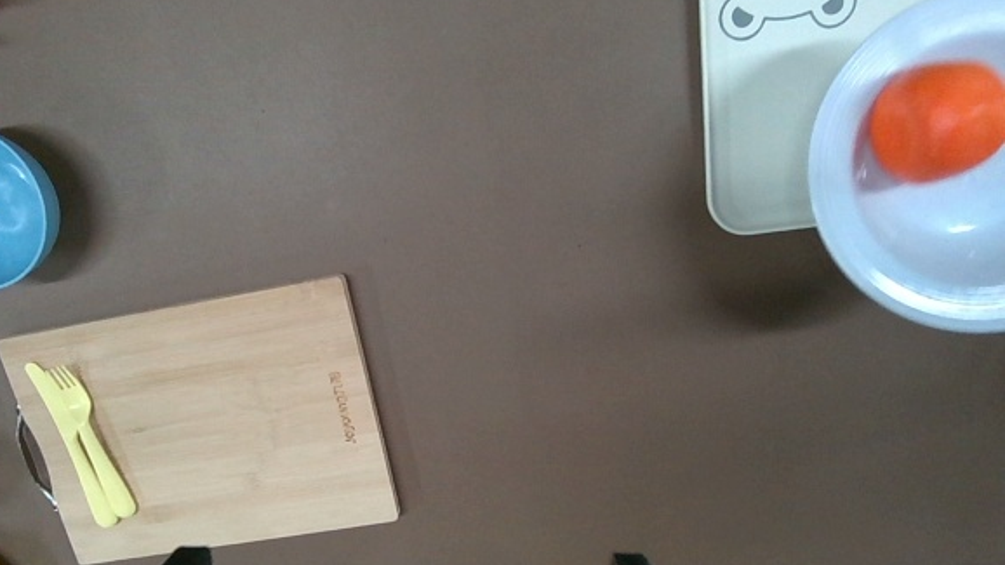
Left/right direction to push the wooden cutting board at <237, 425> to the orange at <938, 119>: right.
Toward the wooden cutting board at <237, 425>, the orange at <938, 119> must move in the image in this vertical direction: down.
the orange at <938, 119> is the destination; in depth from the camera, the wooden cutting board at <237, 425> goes closer
